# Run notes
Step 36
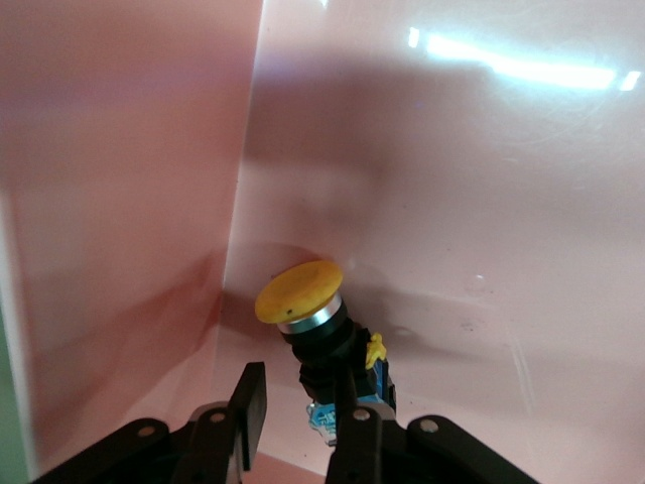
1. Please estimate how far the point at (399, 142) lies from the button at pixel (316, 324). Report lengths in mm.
76 mm
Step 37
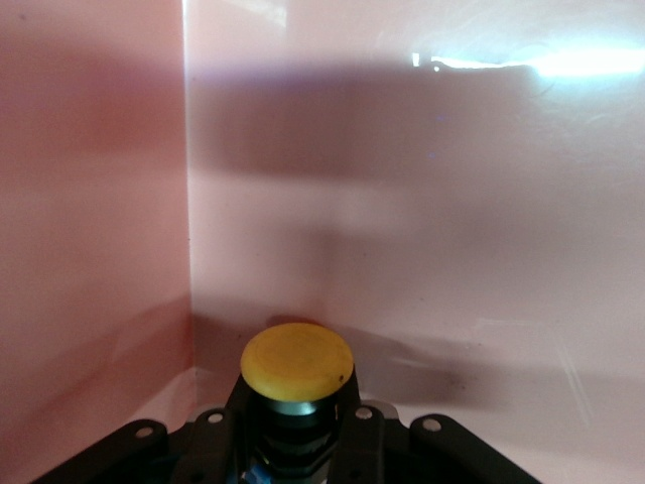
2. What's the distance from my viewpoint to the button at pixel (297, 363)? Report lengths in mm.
132 mm
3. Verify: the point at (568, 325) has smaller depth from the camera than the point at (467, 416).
yes
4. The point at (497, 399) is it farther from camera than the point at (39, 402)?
yes
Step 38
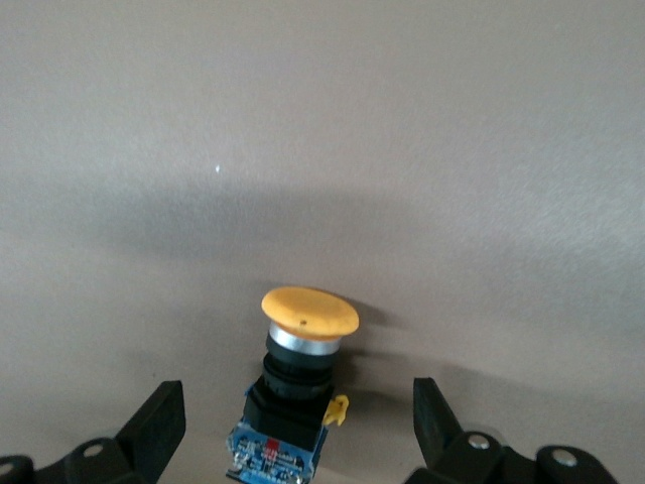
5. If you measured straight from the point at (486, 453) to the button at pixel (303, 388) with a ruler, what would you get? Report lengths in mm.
71 mm
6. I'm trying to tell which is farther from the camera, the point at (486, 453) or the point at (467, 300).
the point at (467, 300)
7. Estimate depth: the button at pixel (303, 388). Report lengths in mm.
150 mm
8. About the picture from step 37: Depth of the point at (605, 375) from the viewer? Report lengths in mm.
128 mm
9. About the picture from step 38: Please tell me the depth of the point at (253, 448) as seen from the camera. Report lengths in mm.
153 mm
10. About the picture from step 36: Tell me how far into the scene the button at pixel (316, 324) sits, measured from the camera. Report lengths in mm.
153 mm
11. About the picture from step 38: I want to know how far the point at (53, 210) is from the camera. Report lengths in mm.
195 mm
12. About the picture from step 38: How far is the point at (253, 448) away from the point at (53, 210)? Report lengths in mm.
152 mm
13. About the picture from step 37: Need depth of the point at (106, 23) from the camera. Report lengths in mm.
105 mm
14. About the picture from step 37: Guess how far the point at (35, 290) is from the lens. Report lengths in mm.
103 mm
